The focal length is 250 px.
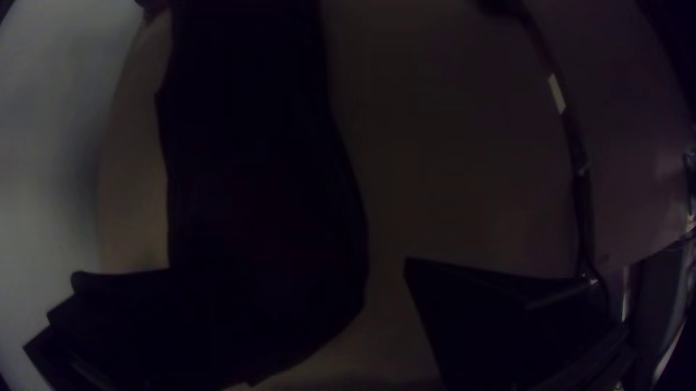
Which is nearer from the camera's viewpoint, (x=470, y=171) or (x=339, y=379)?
(x=470, y=171)

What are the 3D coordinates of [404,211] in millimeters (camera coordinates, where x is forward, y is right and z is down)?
(164, 50, 7)

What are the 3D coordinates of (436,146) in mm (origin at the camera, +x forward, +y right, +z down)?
(158, 73, -37)

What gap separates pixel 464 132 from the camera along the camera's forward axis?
15.1cm

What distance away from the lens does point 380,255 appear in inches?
6.61

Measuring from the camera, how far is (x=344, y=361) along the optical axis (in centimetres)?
17.1

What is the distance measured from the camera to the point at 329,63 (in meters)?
0.191

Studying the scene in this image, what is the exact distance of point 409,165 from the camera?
0.165 meters

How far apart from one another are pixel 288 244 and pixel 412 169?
100 mm

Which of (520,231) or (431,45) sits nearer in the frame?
(520,231)

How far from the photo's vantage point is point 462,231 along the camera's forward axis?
149 mm

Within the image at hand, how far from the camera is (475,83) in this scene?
0.486 ft

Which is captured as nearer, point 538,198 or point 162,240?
point 538,198

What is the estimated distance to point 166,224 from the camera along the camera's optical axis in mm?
257

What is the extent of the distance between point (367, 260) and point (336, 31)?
0.652 feet

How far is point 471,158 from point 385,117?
2.70 inches

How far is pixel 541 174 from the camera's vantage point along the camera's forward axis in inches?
5.07

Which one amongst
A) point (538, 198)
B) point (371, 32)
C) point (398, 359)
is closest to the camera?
point (538, 198)

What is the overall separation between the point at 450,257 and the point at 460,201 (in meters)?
0.038

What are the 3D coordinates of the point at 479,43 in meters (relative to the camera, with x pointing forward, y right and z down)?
(0.146, 0.121, -0.127)

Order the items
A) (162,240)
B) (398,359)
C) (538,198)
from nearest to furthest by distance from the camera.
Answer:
(538,198) < (398,359) < (162,240)

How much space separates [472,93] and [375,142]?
84 mm

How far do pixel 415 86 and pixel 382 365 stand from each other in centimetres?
21.4
